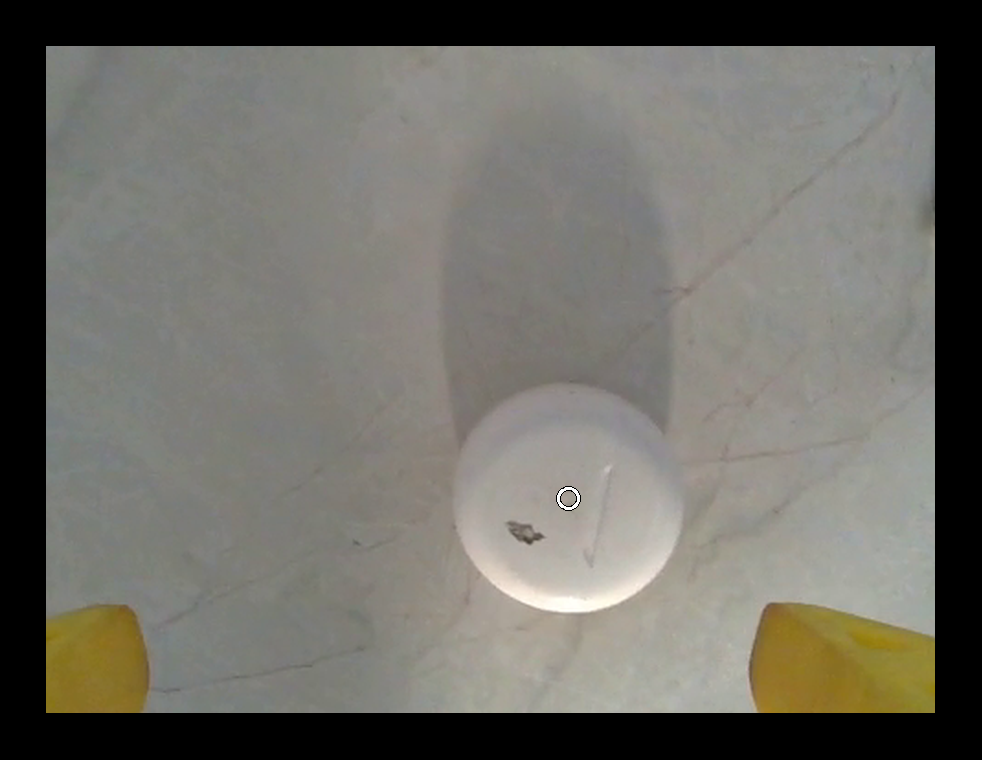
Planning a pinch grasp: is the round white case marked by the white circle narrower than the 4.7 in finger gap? yes
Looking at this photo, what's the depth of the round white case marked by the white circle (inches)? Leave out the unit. 5.9
